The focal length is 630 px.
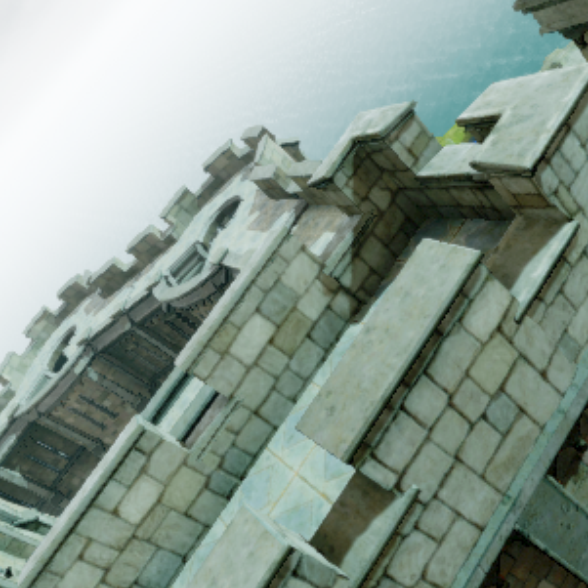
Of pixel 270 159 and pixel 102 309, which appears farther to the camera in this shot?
pixel 102 309

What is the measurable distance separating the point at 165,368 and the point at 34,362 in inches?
444

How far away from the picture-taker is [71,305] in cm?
4500

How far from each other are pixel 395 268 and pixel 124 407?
3298 cm

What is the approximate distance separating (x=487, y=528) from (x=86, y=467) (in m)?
39.4

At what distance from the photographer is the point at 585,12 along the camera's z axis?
34.9 feet

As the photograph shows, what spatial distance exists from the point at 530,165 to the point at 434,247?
3.47 ft

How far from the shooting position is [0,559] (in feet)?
70.9

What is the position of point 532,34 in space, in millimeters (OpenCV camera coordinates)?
(28361, -30609, 72656)

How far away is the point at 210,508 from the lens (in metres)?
8.14

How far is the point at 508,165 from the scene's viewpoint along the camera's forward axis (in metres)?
5.36

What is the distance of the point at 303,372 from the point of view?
8481mm

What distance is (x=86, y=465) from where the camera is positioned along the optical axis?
4101 centimetres

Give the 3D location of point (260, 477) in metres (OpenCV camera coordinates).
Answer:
(-0.40, 2.38, 8.05)

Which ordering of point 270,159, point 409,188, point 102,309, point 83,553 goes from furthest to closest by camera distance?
point 102,309 → point 270,159 → point 409,188 → point 83,553

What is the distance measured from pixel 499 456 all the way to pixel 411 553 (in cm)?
119

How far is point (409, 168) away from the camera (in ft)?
26.4

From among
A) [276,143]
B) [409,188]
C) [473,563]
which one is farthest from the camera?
[276,143]

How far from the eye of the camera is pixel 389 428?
496 centimetres

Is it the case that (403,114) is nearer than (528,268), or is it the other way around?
(528,268)

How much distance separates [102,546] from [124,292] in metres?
31.7

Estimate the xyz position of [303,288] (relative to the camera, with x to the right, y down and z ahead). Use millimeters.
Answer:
(162, -67, 8315)

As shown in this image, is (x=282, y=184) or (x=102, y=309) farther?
(x=102, y=309)
